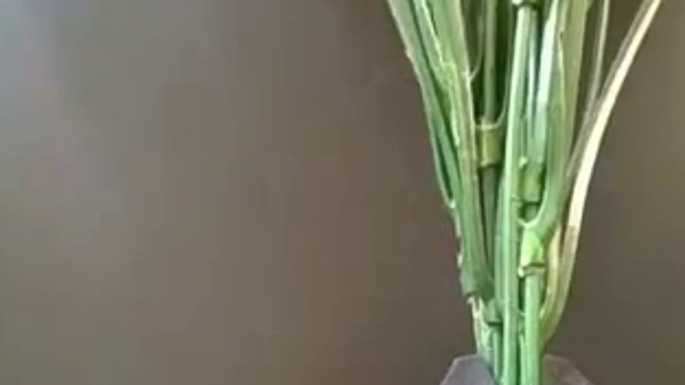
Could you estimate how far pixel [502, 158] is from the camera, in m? 0.11 m
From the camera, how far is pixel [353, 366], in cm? 16 cm
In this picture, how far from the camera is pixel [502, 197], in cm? 11 cm
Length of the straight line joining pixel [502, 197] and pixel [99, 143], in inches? 5 in
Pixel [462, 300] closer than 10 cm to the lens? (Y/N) N
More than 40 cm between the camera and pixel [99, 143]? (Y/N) N
